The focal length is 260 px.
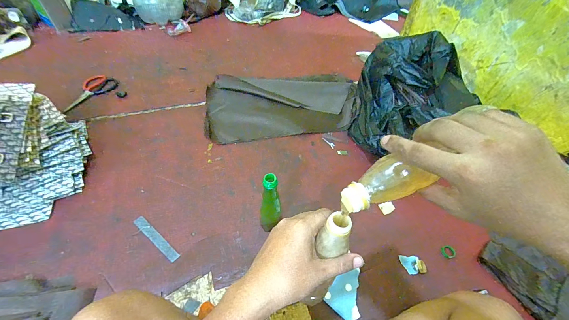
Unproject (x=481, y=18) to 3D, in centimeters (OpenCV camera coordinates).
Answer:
(79.5, -57.3, 105.5)

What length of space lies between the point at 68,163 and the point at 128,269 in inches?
14.70

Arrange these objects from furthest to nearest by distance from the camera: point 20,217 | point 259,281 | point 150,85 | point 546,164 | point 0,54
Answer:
point 0,54 > point 150,85 > point 20,217 > point 259,281 > point 546,164

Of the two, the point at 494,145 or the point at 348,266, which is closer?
the point at 494,145

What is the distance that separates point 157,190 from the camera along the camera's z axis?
2.461 feet

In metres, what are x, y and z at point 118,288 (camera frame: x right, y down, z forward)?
(-0.372, 0.288, 0.585)

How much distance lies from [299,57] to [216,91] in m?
0.57

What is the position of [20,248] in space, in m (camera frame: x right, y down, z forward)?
(-0.658, 0.221, 0.651)

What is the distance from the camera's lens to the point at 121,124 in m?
0.93

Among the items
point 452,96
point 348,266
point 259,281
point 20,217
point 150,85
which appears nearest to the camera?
point 259,281

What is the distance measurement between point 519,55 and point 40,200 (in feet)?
5.34

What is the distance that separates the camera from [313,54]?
1.43 meters

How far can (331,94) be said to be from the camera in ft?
3.70

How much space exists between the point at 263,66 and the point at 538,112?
1.13 meters

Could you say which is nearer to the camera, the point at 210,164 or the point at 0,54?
the point at 210,164

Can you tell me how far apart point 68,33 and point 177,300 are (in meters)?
1.66

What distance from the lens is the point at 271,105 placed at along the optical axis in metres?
1.05

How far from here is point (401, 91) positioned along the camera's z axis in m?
0.92

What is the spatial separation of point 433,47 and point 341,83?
0.37 m

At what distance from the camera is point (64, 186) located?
727 millimetres

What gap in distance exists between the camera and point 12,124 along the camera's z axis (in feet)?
2.12

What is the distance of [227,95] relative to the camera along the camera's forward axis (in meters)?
1.05

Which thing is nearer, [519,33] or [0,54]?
[519,33]
